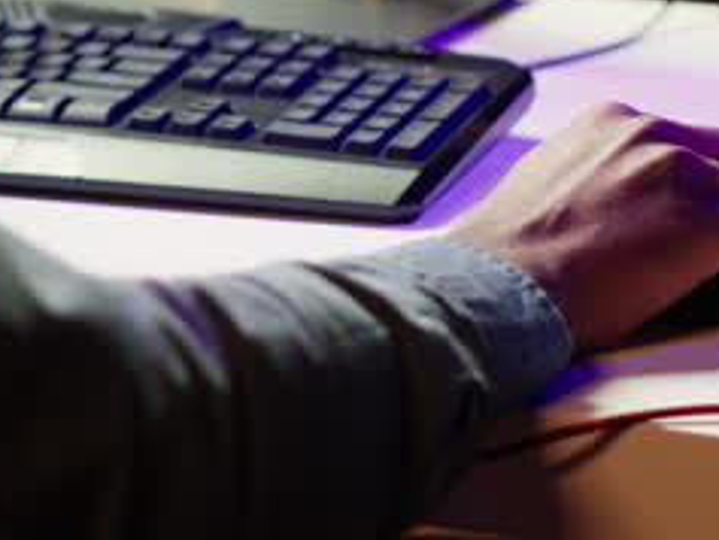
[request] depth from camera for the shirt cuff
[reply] approximately 4 ft
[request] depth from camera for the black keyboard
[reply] approximately 5 ft
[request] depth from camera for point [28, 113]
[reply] approximately 5 ft
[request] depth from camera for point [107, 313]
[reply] approximately 4 ft
